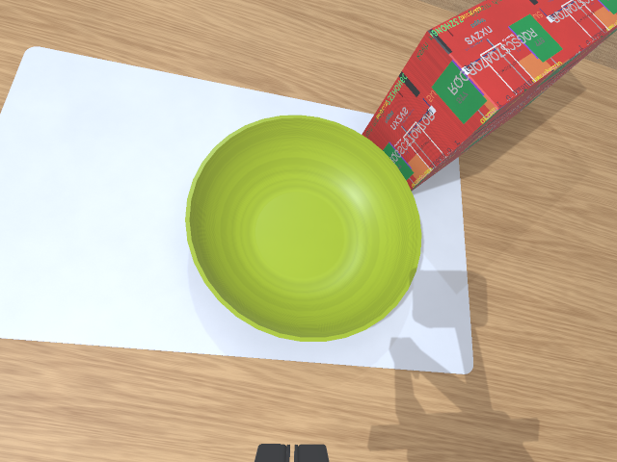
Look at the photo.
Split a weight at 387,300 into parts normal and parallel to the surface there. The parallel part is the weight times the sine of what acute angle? 60 deg
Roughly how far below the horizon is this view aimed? 67 deg
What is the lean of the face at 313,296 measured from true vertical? 62 deg
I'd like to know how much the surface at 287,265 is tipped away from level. 0 deg
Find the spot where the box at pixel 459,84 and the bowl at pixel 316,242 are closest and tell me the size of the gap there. 11mm
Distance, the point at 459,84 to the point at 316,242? 164mm
